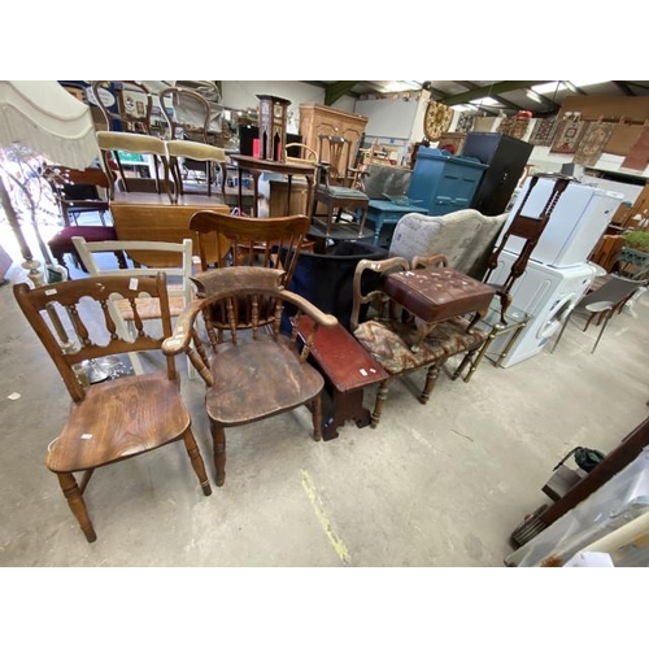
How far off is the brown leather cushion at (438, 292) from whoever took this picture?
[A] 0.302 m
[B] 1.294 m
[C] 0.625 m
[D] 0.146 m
[B] 1.294 m
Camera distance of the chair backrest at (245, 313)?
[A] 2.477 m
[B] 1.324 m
[B] 1.324 m
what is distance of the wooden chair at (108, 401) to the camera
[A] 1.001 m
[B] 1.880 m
[A] 1.001 m
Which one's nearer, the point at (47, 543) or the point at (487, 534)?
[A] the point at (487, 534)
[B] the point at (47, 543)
[B] the point at (47, 543)
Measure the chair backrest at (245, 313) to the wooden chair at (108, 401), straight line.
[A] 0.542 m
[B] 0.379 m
[A] 0.542 m
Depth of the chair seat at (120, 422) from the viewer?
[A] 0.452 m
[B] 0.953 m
[B] 0.953 m
